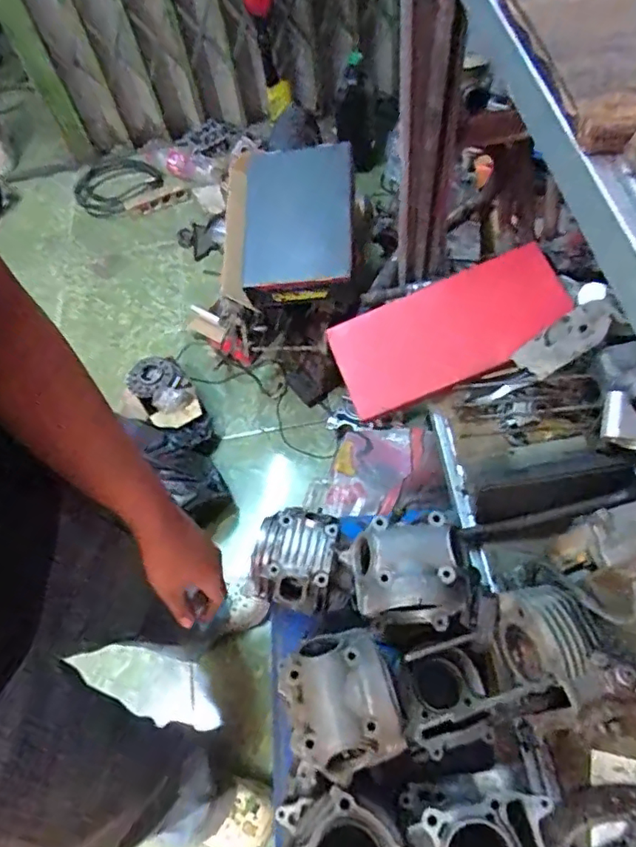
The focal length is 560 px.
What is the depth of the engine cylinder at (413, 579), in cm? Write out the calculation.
Endpoints: (346, 565), (468, 565)
Actual size ≈ 14.0 cm
Apparent size = 468 − 346 = 122 px
Distance from the camera = focal length × actual size / apparent size = 560 × 14.0 / 122 = 64.3 cm
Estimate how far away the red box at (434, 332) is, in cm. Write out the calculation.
Endpoints: (342, 377), (561, 283)
Actual size ≈ 39.1 cm
Apparent size = √((561 − 342)² + (377 − 283)²) = 238 px
Distance from the camera = focal length × actual size / apparent size = 560 × 39.1 / 238 = 92.0 cm
